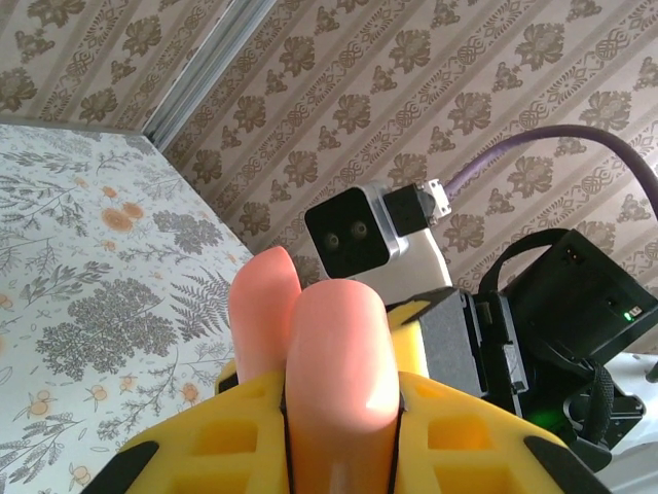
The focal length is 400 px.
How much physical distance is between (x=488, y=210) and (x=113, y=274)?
1.843ft

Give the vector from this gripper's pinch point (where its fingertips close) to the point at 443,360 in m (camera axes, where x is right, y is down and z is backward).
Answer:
(0.034, 0.002, -0.035)

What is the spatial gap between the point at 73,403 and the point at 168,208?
1.160 ft

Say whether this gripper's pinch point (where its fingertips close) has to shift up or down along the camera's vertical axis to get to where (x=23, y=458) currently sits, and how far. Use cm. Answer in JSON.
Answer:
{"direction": "down", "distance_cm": 11.6}

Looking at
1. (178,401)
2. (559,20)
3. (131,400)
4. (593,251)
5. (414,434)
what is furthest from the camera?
(559,20)

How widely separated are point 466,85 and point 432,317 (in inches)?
24.02

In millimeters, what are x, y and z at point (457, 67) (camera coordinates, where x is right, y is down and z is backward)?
(199, -288, -638)

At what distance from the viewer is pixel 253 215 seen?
0.783m

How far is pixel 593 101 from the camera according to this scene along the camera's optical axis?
0.598 m

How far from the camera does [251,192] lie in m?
0.774

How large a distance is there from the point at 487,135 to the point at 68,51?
61.9 centimetres

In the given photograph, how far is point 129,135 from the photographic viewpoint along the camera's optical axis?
2.279ft

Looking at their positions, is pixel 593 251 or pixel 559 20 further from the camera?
pixel 559 20

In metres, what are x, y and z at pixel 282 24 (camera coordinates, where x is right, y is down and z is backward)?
(-0.088, -0.390, -0.695)

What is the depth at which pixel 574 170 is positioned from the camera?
622mm

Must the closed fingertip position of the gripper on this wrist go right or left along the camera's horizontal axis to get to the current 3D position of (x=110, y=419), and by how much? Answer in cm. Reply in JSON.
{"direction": "left", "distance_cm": 19.5}

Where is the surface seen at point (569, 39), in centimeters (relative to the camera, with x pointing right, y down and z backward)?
(35.3, -31.0, -59.1)

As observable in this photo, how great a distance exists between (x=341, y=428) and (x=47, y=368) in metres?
0.372

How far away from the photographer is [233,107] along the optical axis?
75.0 cm

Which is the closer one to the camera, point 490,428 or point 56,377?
point 490,428

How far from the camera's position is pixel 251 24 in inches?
27.57

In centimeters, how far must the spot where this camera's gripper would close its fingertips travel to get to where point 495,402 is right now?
9.5

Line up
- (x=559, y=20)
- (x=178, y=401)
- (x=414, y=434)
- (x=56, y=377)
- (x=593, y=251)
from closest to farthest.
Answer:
(x=414, y=434), (x=593, y=251), (x=56, y=377), (x=178, y=401), (x=559, y=20)

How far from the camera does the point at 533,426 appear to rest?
69 mm

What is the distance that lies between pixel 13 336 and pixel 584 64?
2.551 feet

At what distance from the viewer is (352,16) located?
26.11 inches

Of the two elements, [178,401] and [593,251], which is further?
[178,401]
